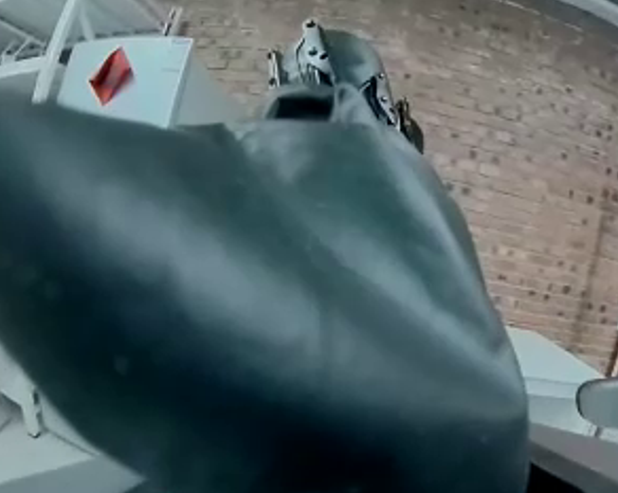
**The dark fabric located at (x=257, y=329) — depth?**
Its depth is about 5.9 cm.

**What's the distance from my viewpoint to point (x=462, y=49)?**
Approximately 128.0 cm.

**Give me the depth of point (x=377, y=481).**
The camera is 5.8 cm from point (x=377, y=481).

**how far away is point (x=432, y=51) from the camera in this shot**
The camera is 130.6 cm from point (x=432, y=51).

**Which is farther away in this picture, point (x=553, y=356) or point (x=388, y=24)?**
Point (x=388, y=24) is further.

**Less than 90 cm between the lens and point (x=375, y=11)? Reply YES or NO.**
NO

